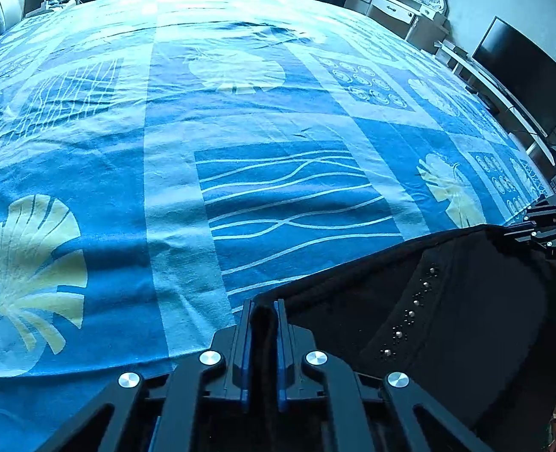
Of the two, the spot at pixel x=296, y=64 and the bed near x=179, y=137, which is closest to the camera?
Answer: the bed near x=179, y=137
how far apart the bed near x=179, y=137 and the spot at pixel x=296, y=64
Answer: roughly 25.0 cm
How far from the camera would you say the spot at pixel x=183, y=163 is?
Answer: roughly 18.8 cm
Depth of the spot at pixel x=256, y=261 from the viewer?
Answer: roughly 15.9 cm
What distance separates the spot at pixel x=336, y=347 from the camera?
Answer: roughly 13.3 cm
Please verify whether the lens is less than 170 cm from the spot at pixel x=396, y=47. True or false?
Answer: true
